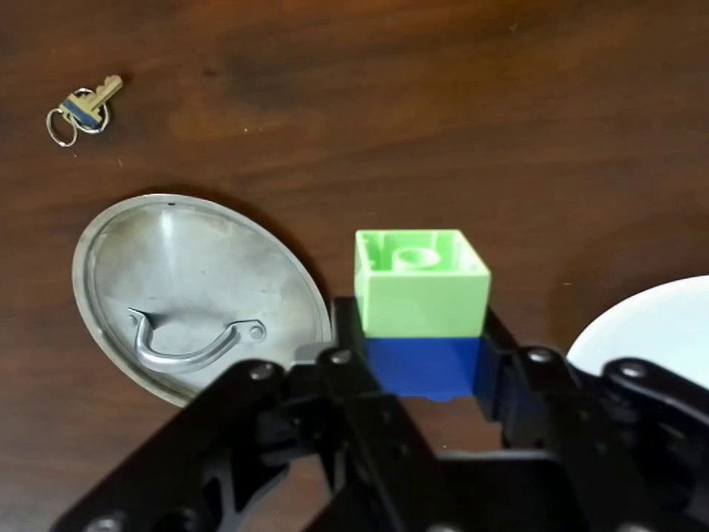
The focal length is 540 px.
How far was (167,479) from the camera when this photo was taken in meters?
0.086

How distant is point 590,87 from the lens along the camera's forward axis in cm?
25.9

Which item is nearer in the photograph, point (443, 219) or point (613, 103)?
point (613, 103)

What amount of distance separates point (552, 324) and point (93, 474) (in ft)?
1.492

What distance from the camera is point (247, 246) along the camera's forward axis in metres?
0.332

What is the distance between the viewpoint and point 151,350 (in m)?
0.374

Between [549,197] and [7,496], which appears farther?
[7,496]

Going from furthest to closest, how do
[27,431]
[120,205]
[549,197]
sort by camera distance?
[27,431] → [120,205] → [549,197]

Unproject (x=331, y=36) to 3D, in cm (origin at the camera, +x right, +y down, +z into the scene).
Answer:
(-1.2, -11.2, 26.6)

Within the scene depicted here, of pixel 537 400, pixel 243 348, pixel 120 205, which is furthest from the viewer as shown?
pixel 243 348

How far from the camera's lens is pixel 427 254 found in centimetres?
15.6

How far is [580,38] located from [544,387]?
0.640ft

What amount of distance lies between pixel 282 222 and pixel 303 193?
2.4cm

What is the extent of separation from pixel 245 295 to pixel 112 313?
10.8 centimetres

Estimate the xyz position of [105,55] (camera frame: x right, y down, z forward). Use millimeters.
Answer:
(-137, -116, 289)

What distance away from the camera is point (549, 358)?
0.129 meters

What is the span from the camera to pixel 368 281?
14.2cm

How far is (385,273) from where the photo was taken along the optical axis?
0.142m

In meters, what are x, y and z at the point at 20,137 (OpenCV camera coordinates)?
(-0.210, -0.081, 0.326)

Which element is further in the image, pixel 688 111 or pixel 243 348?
pixel 243 348

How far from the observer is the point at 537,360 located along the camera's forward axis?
127mm

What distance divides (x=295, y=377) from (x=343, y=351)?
0.043ft

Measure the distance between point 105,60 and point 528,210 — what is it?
24.4 cm
